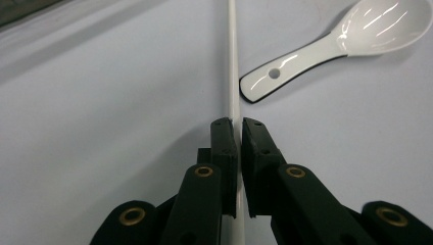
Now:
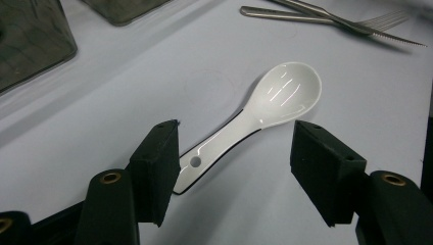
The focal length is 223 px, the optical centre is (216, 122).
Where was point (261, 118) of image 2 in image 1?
[349, 45]
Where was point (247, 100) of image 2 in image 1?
[336, 24]
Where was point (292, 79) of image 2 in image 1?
[398, 3]
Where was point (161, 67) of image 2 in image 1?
out of view
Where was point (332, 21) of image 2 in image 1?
out of view
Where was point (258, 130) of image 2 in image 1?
[345, 55]
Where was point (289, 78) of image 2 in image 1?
[394, 2]
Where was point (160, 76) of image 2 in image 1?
out of view
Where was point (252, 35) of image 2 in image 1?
out of view
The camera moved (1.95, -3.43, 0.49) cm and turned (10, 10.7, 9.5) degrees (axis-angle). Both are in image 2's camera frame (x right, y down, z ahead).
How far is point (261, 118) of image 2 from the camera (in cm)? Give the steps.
In image 1: (349, 45)
Lens distortion: small
Without the rotation = (349, 45) rotated by (-10, -10.7, -9.5) degrees = (284, 76)
Parallax in y = 76 - 118 = -42 px
Pixels from centre = 76 - 122 = -46 px
Depth = (focal length · move down - pixels from centre · move ahead) / parallax = (223 · (-3.43) - (-46) · 0.49) / (-42) = (-764.89 - (-22.54)) / (-42) = -742.35 / (-42) = 17.7 cm
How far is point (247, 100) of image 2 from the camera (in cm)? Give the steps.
In image 1: (336, 24)
Lens distortion: small
Without the rotation = (336, 24) rotated by (-10, -10.7, -9.5) degrees = (269, 60)
Parallax in y = 60 - 100 = -40 px
Pixels from centre = 60 - 122 = -62 px
Depth = (focal length · move down - pixels from centre · move ahead) / parallax = (223 · (-3.43) - (-62) · 0.49) / (-40) = (-764.89 - (-30.38)) / (-40) = -734.51 / (-40) = 18.4 cm
